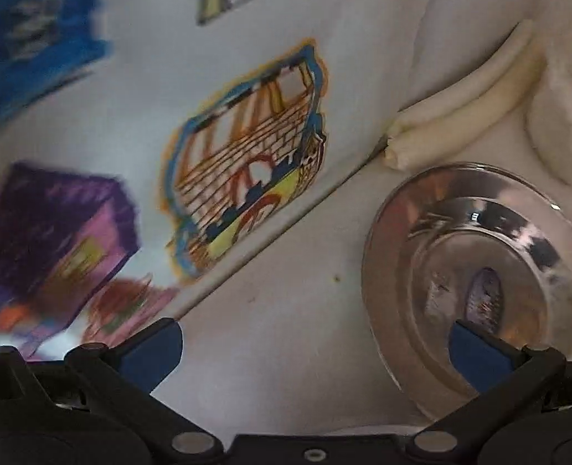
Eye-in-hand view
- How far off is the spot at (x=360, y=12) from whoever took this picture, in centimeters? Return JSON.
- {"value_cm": 12.3}
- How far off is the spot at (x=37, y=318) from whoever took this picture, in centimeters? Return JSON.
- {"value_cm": 10.9}
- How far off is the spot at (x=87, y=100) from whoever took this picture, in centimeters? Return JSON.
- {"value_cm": 7.4}
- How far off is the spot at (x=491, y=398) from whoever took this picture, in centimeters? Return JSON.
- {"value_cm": 6.9}
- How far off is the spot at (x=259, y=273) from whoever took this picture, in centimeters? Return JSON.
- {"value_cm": 19.7}
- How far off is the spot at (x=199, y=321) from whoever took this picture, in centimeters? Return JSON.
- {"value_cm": 18.6}
